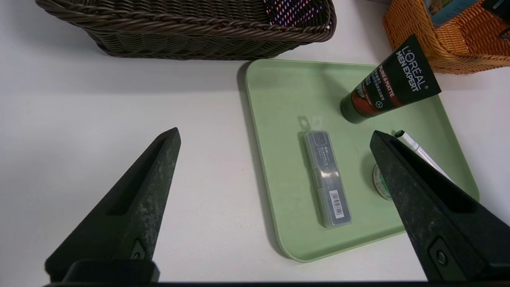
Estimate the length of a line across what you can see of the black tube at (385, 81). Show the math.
Real size ≈ 12.4 cm
Edge pixels: (340, 102), (428, 63)
Apparent size = √((428 - 340)² + (102 - 63)²) = 96 px
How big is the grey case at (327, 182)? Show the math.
Real size ≈ 12.5 cm
Edge pixels: (314, 130), (339, 226)
Apparent size = √((339 - 314)² + (226 - 130)²) = 99 px
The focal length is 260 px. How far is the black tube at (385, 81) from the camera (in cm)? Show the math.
Distance from the camera = focal length · real size / apparent size = 260 · 12.4 / 96 = 33.6 cm
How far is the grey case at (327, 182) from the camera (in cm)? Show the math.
Distance from the camera = focal length · real size / apparent size = 260 · 12.5 / 99 = 32.8 cm
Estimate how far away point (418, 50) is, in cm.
29.3
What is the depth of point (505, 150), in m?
0.518
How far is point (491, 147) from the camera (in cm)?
50.5
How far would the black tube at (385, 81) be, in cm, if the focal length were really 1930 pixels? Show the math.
Distance from the camera = focal length · real size / apparent size = 1930 · 12.4 / 96 = 249.3 cm
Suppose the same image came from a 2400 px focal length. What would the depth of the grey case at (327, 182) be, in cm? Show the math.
Distance from the camera = focal length · real size / apparent size = 2400 · 12.5 / 99 = 303.0 cm
